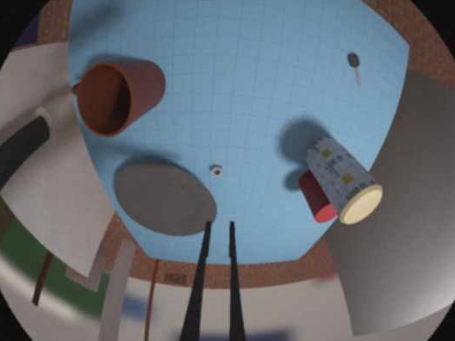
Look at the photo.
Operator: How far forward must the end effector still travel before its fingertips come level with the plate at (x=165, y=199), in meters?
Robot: 0.105 m.
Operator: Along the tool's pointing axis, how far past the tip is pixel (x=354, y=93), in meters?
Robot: 0.108 m.
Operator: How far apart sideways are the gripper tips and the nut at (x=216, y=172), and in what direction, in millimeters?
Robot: Left 13 mm.
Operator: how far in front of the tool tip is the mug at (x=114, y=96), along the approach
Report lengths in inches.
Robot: 3.0 in.
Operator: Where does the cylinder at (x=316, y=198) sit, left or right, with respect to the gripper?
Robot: Right.
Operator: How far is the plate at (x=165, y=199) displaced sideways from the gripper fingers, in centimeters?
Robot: Left 11.5 cm.
